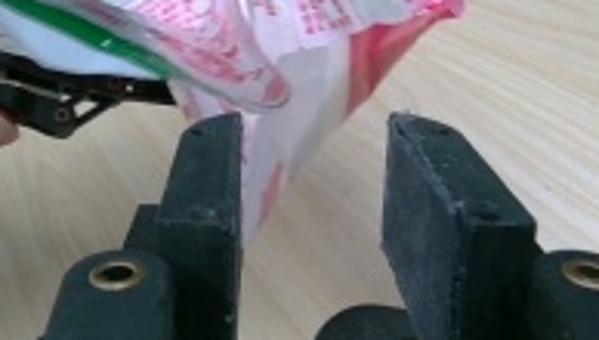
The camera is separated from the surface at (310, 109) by 19.7 centimeters.
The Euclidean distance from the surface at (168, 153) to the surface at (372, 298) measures 15.3 centimeters.
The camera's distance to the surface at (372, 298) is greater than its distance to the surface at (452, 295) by 22.4 centimeters.
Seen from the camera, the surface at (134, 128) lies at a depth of 40.9 centimeters.
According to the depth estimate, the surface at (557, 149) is 33.3 centimeters from the camera.
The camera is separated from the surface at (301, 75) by 19.3 centimeters.
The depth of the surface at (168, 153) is 38.9 centimeters.
